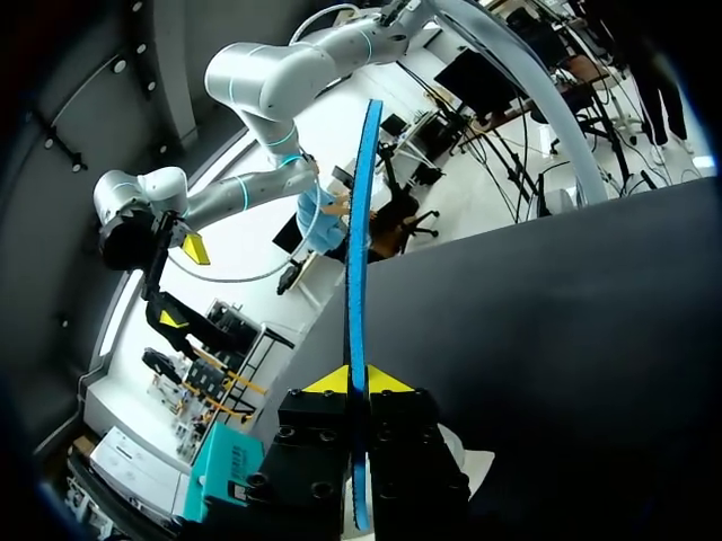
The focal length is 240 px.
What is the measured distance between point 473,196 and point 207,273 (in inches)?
126.95

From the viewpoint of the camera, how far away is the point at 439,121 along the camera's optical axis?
338.7 centimetres

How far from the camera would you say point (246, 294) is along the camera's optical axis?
9.252 ft

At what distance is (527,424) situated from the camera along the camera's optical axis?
14.3cm

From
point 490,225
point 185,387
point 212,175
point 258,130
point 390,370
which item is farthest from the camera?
point 212,175

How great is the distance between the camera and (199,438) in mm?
2020

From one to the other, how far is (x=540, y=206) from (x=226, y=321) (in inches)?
110.29

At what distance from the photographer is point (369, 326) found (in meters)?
0.522

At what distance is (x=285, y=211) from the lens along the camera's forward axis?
309.5cm

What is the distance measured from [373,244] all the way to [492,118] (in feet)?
6.017

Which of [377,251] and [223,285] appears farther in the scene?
[223,285]

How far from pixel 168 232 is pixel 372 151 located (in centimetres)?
28.3

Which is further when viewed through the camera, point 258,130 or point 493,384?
point 258,130

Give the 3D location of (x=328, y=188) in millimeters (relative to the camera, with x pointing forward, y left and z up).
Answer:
(3341, 448, 1292)

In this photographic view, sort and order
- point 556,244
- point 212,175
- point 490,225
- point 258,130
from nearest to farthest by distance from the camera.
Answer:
point 556,244, point 258,130, point 490,225, point 212,175

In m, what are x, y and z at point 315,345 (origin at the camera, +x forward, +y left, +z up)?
(0.720, 0.138, -0.218)

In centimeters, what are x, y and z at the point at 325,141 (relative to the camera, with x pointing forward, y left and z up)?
(337.1, 54.1, 216.6)

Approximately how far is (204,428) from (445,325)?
3209 millimetres

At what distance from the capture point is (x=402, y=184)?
374.3cm

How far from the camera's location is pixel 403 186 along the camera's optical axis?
375.6cm

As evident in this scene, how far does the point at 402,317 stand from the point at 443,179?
3124 mm

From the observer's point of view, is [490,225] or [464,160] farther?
[464,160]

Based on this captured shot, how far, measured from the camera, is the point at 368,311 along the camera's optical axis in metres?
0.573
